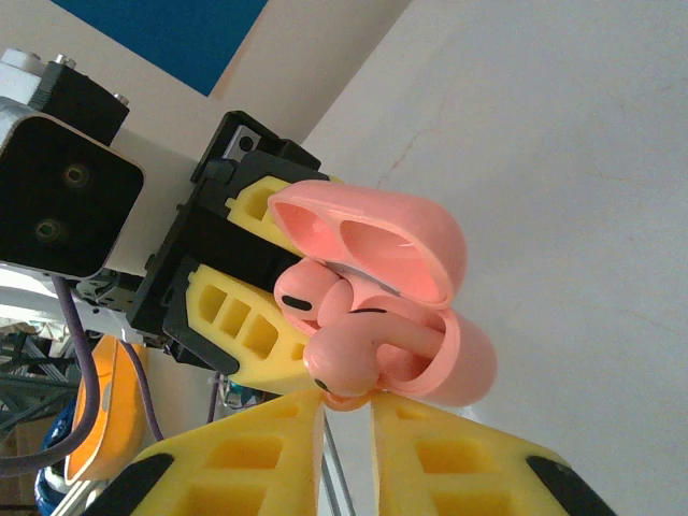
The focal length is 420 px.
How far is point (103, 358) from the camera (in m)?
0.780
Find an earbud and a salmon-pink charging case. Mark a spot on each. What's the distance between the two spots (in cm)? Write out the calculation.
Earbud: pixel (340, 355), depth: about 8.0 cm
Salmon-pink charging case: pixel (395, 244), depth: about 8.8 cm
Offset across the image: about 2.4 cm
Depth offset = 8.8 - 8.0 = 0.8 cm
Straight-line distance = sqrt(offset across the image^2 + depth offset^2) = sqrt(2.4^2 + 0.8^2) = 2.5 cm
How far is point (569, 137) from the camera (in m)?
0.308
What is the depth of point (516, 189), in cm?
32.6
